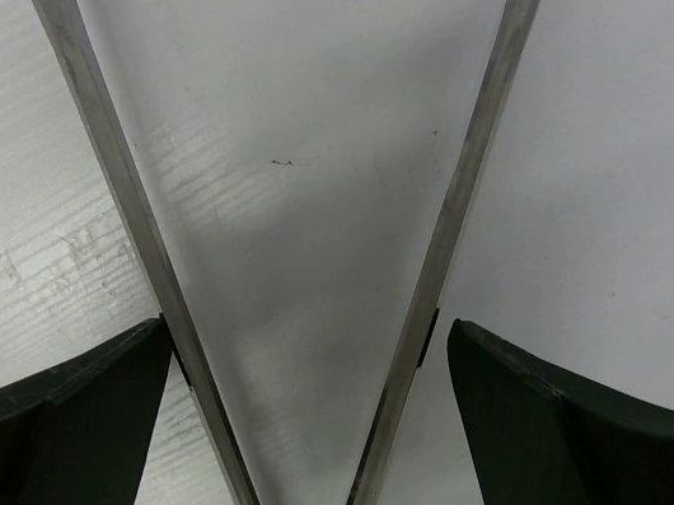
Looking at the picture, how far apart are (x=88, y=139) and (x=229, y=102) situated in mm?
42

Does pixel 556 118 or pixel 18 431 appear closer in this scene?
pixel 18 431

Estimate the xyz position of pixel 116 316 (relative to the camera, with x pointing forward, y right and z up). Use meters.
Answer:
(0.149, -0.068, -0.019)

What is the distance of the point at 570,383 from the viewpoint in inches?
3.72

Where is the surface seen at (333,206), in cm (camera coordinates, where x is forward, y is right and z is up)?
(15.3, -0.1, 1.4)

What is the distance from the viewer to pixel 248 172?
5.84 inches

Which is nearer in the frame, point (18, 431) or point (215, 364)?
point (18, 431)

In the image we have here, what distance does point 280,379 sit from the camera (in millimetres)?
160

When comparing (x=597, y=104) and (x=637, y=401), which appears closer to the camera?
(x=637, y=401)

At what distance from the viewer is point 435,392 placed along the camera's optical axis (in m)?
0.168

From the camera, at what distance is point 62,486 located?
0.084 metres

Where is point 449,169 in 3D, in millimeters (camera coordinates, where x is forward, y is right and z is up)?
(157, 34, 25)

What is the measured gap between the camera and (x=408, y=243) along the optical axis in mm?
158

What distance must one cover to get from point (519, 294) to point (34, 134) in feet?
0.511

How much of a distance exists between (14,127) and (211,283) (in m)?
0.072

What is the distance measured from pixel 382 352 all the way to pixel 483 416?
49 millimetres

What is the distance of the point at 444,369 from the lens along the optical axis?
16.7 centimetres

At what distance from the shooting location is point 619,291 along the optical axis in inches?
6.72

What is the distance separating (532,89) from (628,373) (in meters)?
0.102

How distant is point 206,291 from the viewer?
0.499ft

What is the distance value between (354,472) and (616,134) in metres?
0.139
